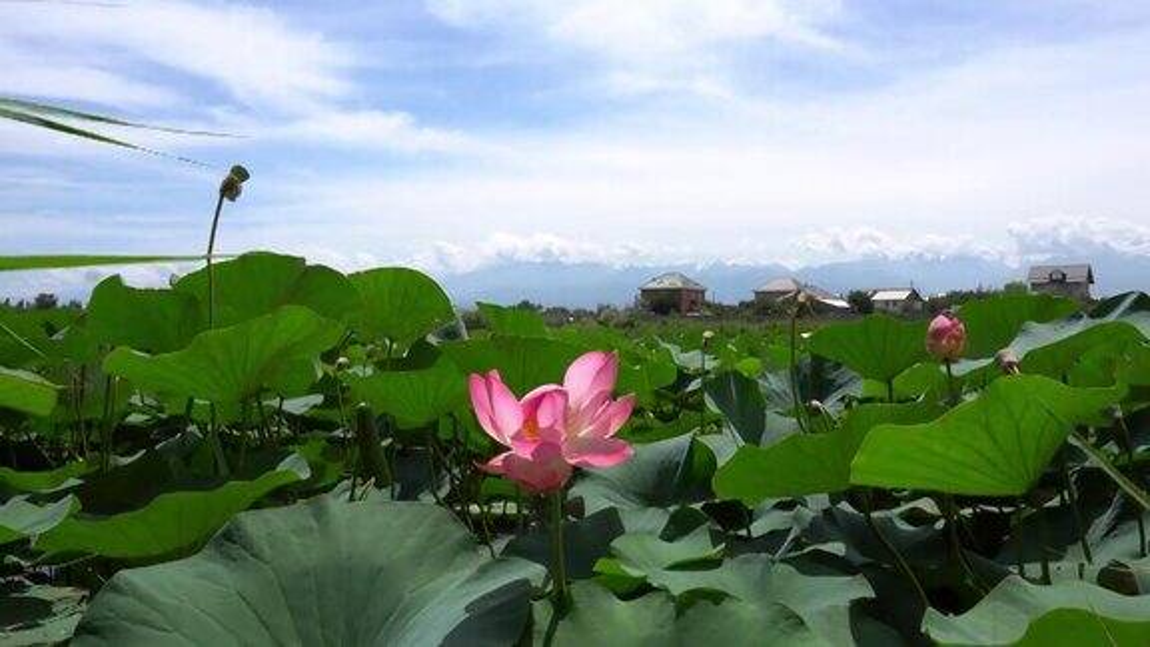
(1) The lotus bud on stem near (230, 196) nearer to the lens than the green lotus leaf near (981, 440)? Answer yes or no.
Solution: no
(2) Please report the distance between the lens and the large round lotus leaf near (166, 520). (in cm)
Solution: 253.9
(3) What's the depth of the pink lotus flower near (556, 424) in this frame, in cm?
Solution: 221.5
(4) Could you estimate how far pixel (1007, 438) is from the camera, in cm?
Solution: 244.4
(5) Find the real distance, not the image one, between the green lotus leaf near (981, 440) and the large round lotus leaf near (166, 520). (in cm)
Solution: 120.9
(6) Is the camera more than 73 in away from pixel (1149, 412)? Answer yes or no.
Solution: yes
